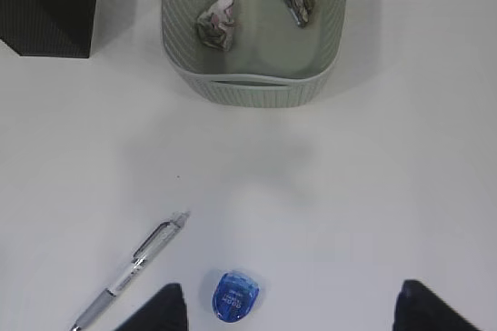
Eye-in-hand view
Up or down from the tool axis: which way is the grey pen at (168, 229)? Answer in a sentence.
It's down in the gripper's frame.

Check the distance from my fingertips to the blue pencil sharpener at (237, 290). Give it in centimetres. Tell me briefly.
My estimate: 28.8 centimeters.

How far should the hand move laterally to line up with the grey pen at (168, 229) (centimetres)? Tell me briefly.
About 10.7 centimeters left, I think.

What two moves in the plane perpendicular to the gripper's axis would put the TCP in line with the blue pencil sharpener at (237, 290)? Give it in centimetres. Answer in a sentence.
Move 4.1 centimeters left and 16.5 centimeters down.

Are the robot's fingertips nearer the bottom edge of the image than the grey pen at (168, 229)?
Yes.

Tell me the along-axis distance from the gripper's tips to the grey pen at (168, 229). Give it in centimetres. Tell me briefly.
Roughly 27.3 centimeters.

